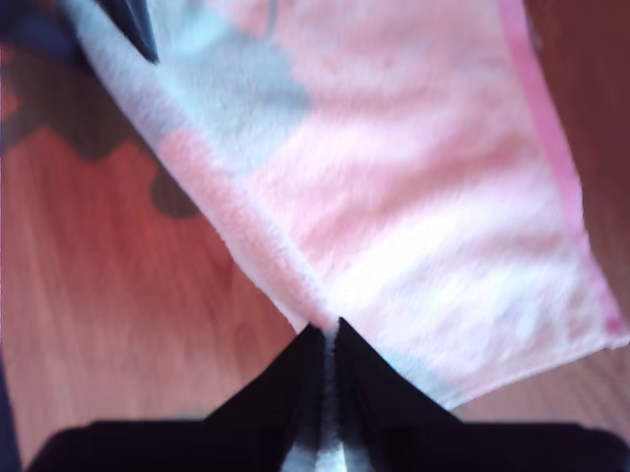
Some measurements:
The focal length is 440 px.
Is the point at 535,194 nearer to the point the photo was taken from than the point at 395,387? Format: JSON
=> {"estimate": false}
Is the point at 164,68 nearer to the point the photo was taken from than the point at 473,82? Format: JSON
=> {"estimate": true}
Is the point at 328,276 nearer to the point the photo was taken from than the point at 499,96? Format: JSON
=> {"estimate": true}
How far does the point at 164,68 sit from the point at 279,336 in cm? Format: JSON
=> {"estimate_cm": 13.4}
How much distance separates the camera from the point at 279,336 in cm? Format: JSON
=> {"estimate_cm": 21.0}
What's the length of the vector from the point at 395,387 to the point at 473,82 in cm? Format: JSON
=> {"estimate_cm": 20.3}
